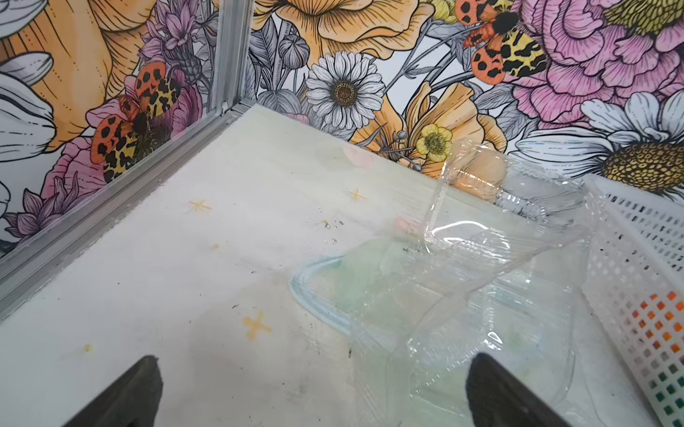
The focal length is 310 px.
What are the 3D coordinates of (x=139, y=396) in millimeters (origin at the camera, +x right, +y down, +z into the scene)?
(-55, 46, 83)

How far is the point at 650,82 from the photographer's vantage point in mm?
417

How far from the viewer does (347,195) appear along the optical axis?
0.402m

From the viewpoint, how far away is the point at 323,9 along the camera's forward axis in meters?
0.441

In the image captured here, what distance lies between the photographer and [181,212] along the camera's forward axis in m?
0.291

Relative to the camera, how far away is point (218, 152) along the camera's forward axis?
1.215 ft

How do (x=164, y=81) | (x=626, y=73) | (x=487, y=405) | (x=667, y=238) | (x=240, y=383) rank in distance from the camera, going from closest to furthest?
(x=487, y=405)
(x=240, y=383)
(x=164, y=81)
(x=626, y=73)
(x=667, y=238)

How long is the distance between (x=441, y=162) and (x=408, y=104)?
0.108 metres

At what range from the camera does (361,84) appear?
0.486 m

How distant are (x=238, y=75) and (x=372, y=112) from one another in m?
0.230

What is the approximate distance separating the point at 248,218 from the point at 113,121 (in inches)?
7.09

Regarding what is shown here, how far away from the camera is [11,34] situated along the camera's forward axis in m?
0.196

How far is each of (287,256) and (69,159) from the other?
0.742 ft

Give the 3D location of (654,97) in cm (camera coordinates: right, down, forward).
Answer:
(39.7, -14.0, 42.5)

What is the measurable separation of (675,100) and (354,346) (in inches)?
19.76

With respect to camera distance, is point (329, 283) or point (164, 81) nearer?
point (329, 283)

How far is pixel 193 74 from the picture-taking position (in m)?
0.432

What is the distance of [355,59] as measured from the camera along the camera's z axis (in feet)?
1.538

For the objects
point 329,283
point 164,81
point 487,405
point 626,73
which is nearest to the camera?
point 487,405

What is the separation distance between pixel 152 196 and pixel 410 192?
0.325 metres

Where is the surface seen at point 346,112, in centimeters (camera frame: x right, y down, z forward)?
(0.6, -15.8, 51.6)

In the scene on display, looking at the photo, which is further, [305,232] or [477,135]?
[477,135]
